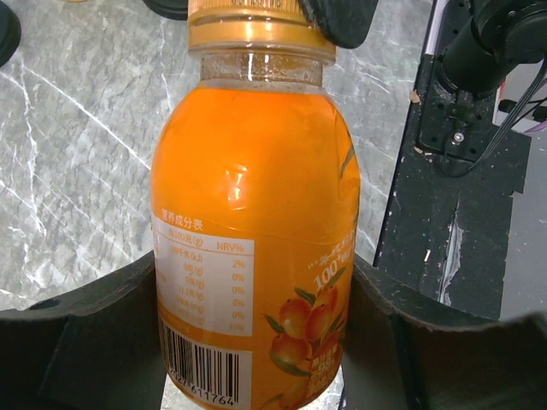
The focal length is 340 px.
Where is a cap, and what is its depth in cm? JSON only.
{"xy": [274, 25], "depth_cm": 7.5}
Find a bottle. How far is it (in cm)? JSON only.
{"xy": [255, 184], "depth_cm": 7.6}
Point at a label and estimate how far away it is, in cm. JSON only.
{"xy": [203, 271], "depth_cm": 8.1}
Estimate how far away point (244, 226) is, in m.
0.08
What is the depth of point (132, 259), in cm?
30.6
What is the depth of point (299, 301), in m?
0.08
